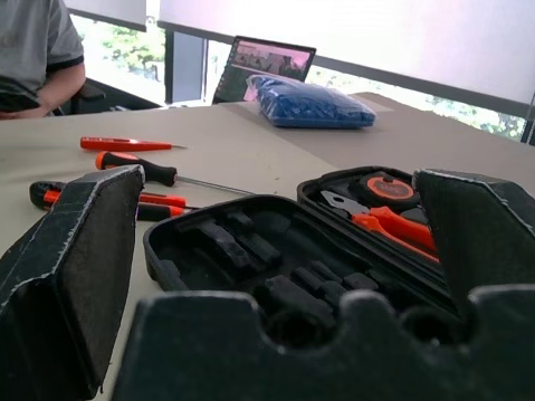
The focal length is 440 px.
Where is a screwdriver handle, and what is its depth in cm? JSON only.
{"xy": [160, 175], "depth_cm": 45.3}
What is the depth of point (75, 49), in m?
0.947
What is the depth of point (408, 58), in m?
0.979
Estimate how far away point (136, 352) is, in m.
0.045
